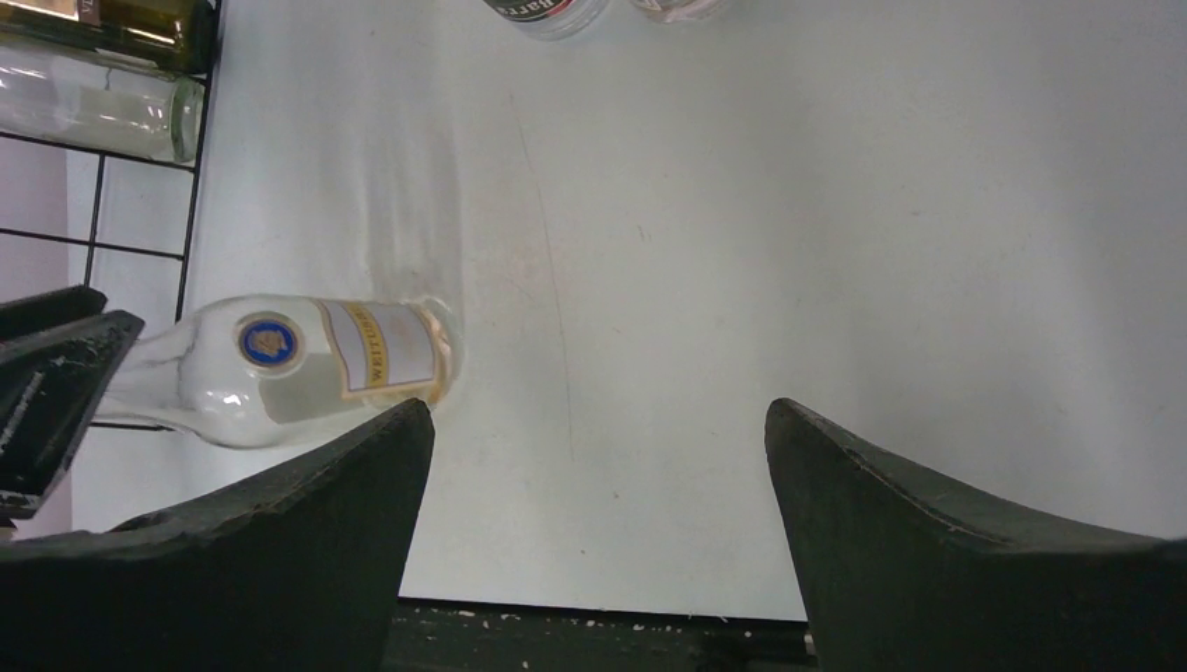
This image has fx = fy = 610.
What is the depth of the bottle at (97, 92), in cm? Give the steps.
Real size: about 7.5 cm
Endpoints: (87, 146), (104, 63)
Size in the image = sqrt((104 - 87)^2 + (146 - 63)^2) = 85 px
Depth = focal length * real size / size in the image = 610 * 7.5 / 85 = 53.8 cm
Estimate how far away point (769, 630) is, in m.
0.334
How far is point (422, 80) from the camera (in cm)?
46.8
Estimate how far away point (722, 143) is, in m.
0.357
